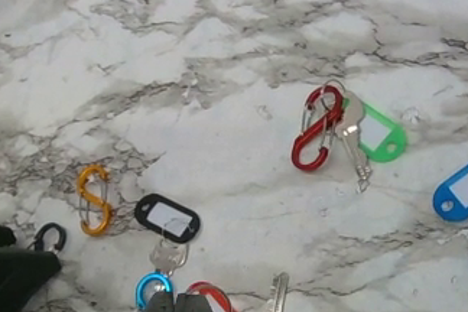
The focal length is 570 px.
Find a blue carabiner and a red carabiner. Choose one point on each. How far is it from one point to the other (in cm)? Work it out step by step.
Blue carabiner: pixel (150, 278), depth: about 33.7 cm
Red carabiner: pixel (327, 122), depth: about 31.6 cm
Gap in the image plane: about 13.3 cm
Depth gap = 33.7 - 31.6 = 2.1 cm
Distance = sqrt(gap in the image plane^2 + depth gap^2) = sqrt(13.3^2 + 2.1^2) = 13.5 cm
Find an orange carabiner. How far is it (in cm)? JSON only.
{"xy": [90, 202], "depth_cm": 38.3}
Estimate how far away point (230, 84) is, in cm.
36.3
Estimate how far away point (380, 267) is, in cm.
28.4
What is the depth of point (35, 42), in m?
0.467
